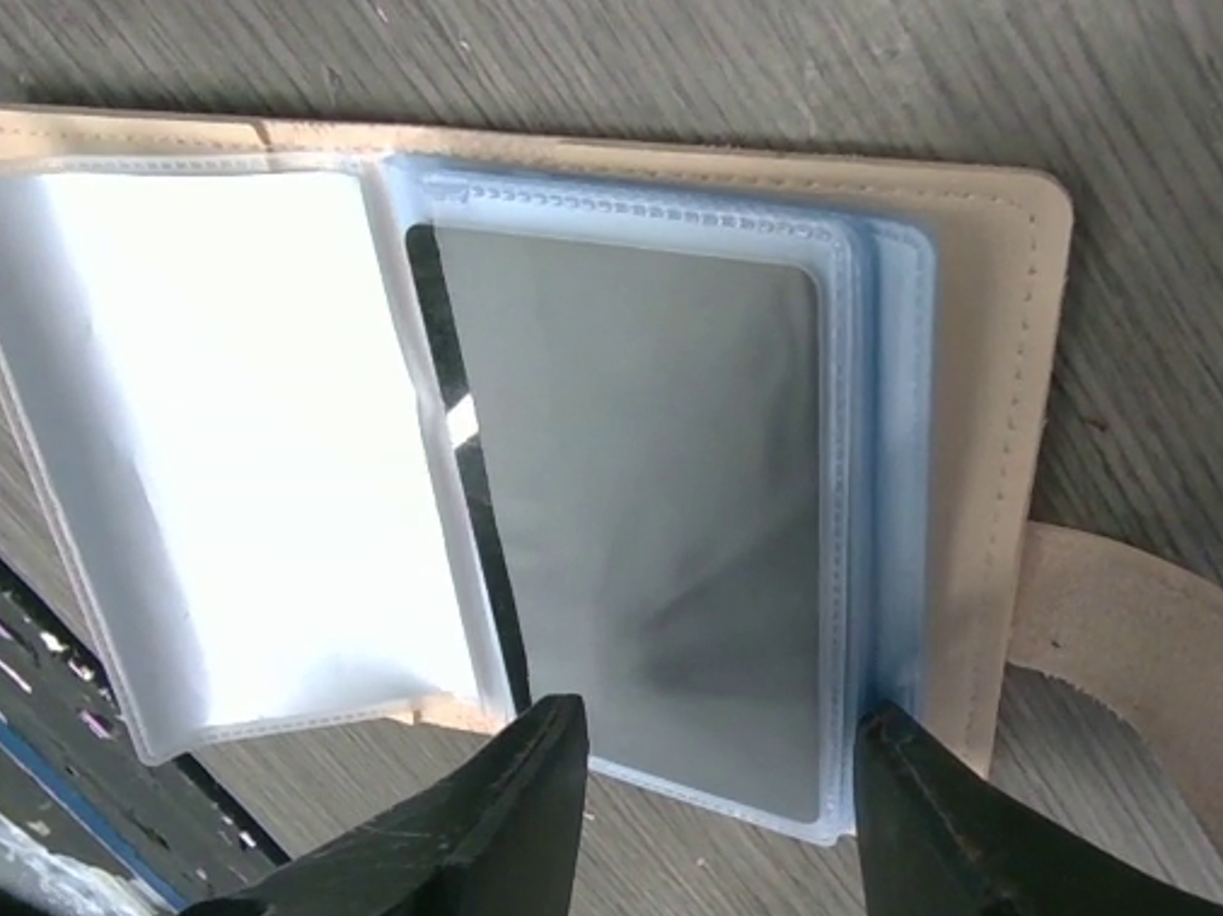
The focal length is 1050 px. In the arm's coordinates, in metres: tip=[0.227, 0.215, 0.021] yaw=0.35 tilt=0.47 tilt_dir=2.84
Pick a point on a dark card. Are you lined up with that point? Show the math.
Dark card: at (653, 508)
Where the gripper would land: (714, 718)
Gap right in the picture ≈ -0.007 m
Gap up in the picture ≈ 0.032 m
Picture right, in the arm's axes = (cos(yaw), sin(yaw)) = (cos(0.35), sin(0.35)) = (0.939, 0.343)
Picture up, in the arm's axes = (-sin(yaw), cos(yaw)) = (-0.343, 0.939)
Move = gap right · picture right + gap up · picture up = -0.007 · (0.939, 0.343) + 0.032 · (-0.343, 0.939) = (-0.018, 0.028) m
New position = tip + move = (0.227, 0.215) + (-0.018, 0.028) = (0.209, 0.243) m
Length of the move = √((-0.018)² + 0.028²) = 0.033 m
Lined up (within 0.02 m)? 0.033 ≥ 0.02, so no
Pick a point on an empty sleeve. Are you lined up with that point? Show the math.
Empty sleeve: at (230, 460)
Where the gripper would land: (714, 718)
Gap right in the picture ≈ -0.076 m
Gap up in the picture ≈ 0.028 m
Picture right, in the arm's axes = (cos(yaw), sin(yaw)) = (cos(0.35), sin(0.35)) = (0.939, 0.343)
Picture up, in the arm's axes = (-sin(yaw), cos(yaw)) = (-0.343, 0.939)
Move = gap right · picture right + gap up · picture up = -0.076 · (0.939, 0.343) + 0.028 · (-0.343, 0.939) = (-0.081, 0.000) m
New position = tip + move = (0.227, 0.215) + (-0.081, 0.000) = (0.146, 0.215) m
Length of the move = √((-0.081)² + 0.000²) = 0.081 m
Lined up (within 0.02 m)? 0.081 ≥ 0.02, so no
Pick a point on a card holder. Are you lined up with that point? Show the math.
Card holder: at (980, 438)
Where the gripper would land: (714, 718)
Gap right in the picture ≈ 0.031 m
Gap up in the picture ≈ 0.046 m
Picture right, in the arm's axes = (cos(yaw), sin(yaw)) = (cos(0.35), sin(0.35)) = (0.939, 0.343)
Picture up, in the arm's axes = (-sin(yaw), cos(yaw)) = (-0.343, 0.939)
Move = gap right · picture right + gap up · picture up = 0.031 · (0.939, 0.343) + 0.046 · (-0.343, 0.939) = (0.013, 0.054) m
New position = tip + move = (0.227, 0.215) + (0.013, 0.054) = (0.240, 0.269) m
Length of the move = √(0.013² + 0.054²) = 0.056 m
Lined up (within 0.02 m)? 0.056 ≥ 0.02, so no
